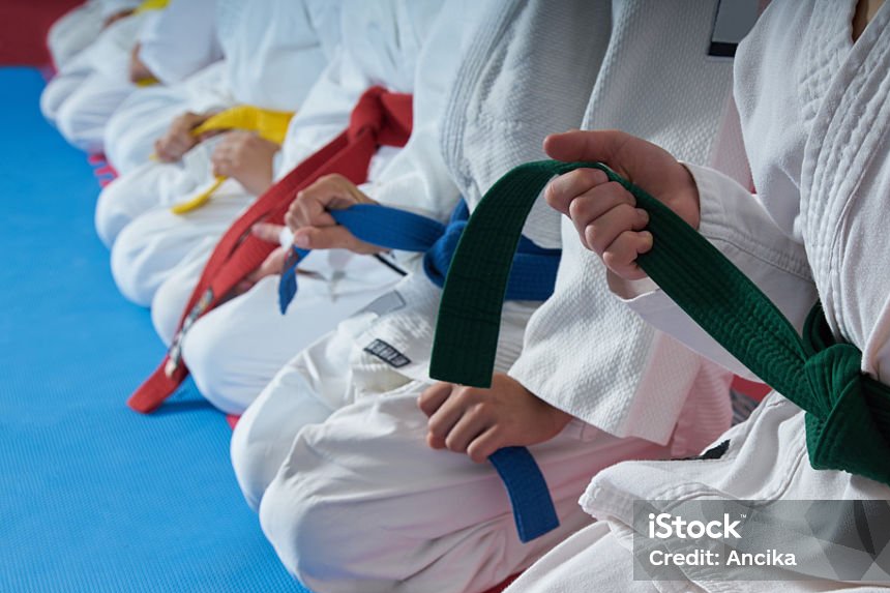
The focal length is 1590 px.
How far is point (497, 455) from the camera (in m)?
1.343
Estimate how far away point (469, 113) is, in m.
1.417
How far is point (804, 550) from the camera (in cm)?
107.3
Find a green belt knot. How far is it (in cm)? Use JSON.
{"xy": [842, 416], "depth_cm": 103.0}
